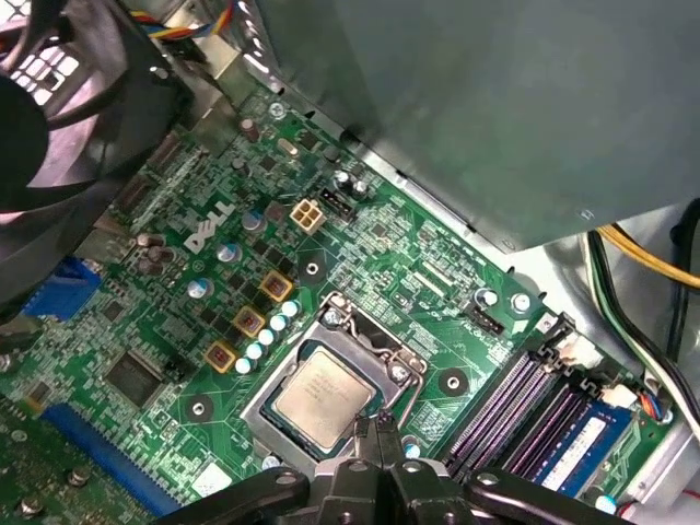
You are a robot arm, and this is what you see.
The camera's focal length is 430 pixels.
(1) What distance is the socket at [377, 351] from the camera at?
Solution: 17.8 cm.
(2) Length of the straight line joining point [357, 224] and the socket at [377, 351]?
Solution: 5.4 cm or so.
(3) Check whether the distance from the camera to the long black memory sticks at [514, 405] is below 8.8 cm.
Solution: No
